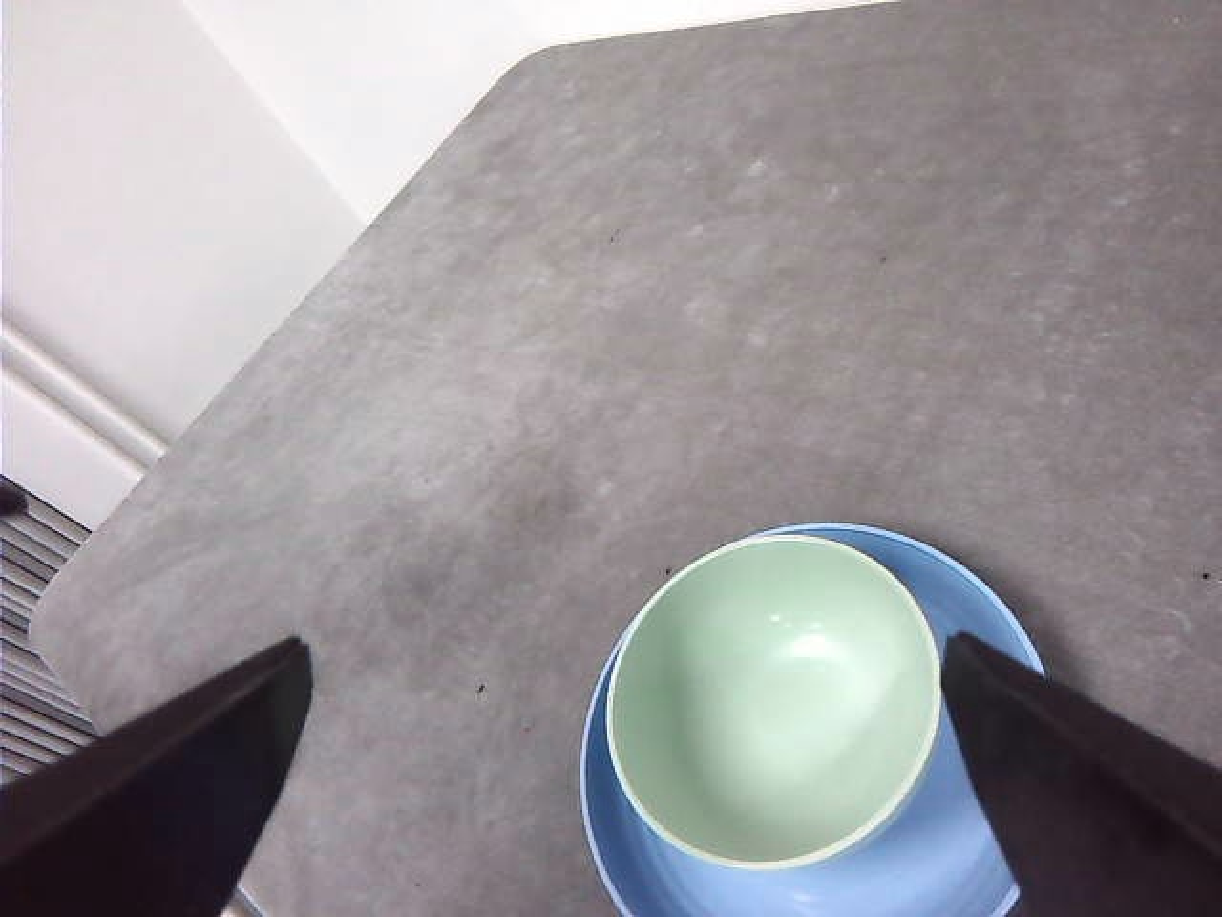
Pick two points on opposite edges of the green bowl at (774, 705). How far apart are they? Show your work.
Actual size ≈ 13.0 cm
Opposite edges: (774, 537), (774, 868)
Size in the image = 868 - 537 = 331 px
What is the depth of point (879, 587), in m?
0.351
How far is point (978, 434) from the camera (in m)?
0.429
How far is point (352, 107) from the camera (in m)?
1.162
